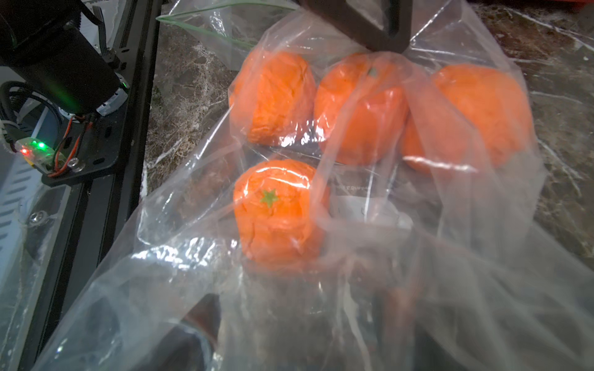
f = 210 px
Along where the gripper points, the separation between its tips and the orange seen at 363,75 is 90 millimetres.
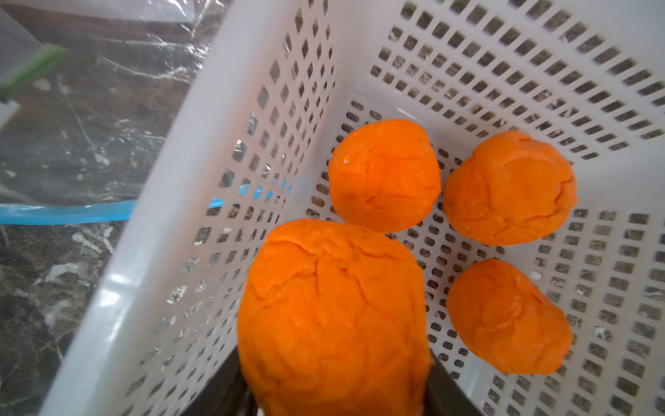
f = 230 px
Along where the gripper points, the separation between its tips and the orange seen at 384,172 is 57 millimetres.
